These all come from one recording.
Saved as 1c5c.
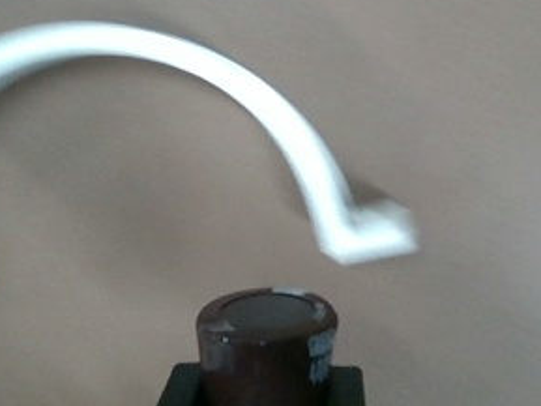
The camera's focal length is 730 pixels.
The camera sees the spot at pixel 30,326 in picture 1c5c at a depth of 26.0 centimetres.
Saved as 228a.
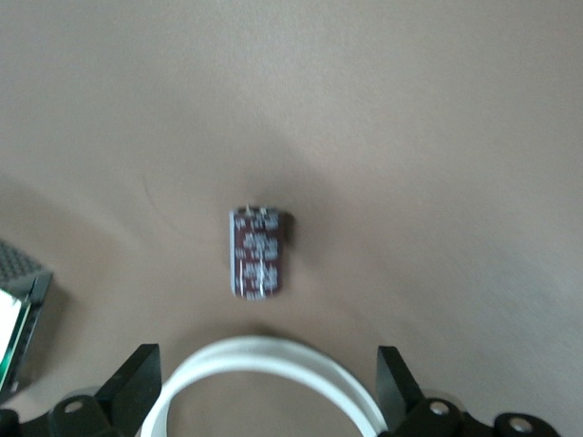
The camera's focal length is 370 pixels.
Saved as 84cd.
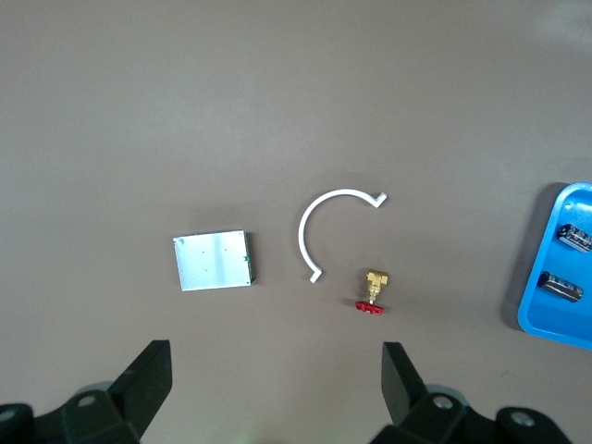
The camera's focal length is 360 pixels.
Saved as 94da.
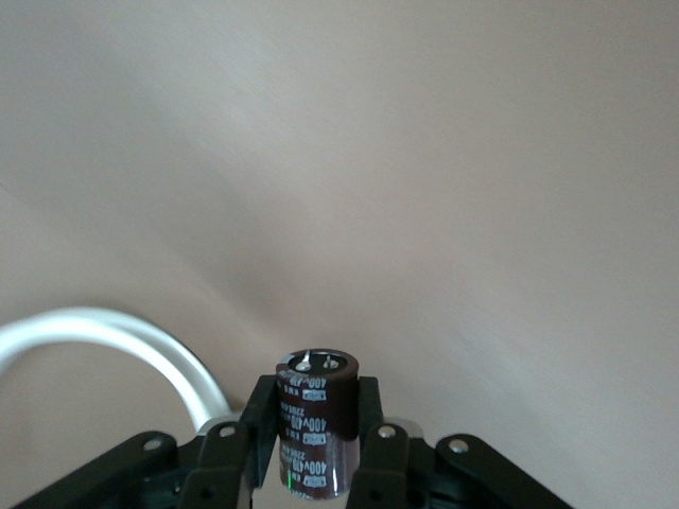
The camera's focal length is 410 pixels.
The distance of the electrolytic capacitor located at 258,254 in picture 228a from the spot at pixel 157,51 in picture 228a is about 12.9 centimetres.
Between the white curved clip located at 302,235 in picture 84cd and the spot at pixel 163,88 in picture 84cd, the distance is 36.3 centimetres.
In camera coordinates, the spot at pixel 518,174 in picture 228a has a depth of 19.0 centimetres.
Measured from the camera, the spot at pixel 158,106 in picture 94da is 22.4 centimetres away.
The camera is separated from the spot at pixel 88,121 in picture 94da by 22.4 centimetres.
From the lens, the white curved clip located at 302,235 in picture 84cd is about 63.3 centimetres away.
